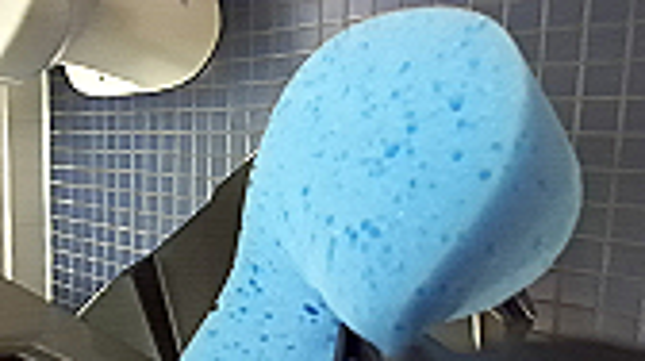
what is distance of the point at (63, 216) to the camera
A rough figure will do. Answer in a sentence.
Its depth is about 39 inches.
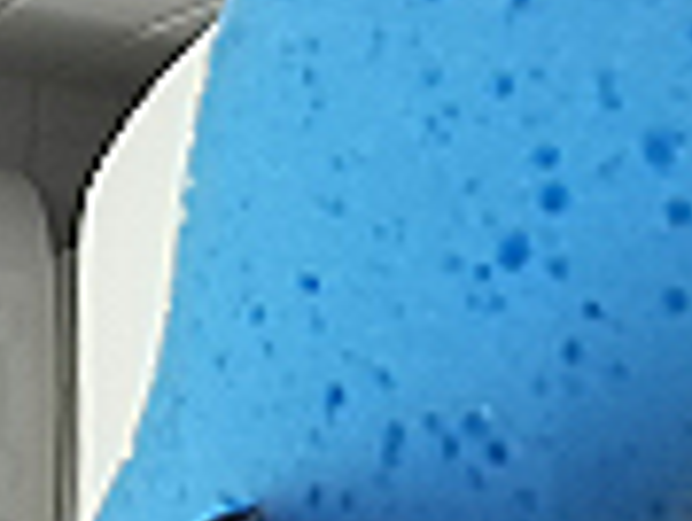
what is distance of the point at (19, 3) to the camera
A rough figure will do. Answer in a sentence.
Its depth is about 16 inches.
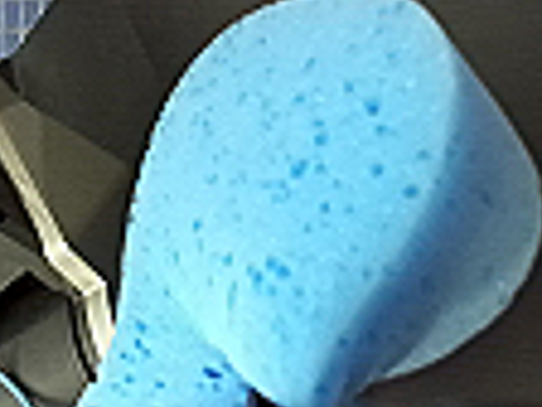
what is distance of the point at (171, 2) to the camera
A rough figure will do. Answer in a sentence.
Its depth is about 10 inches.
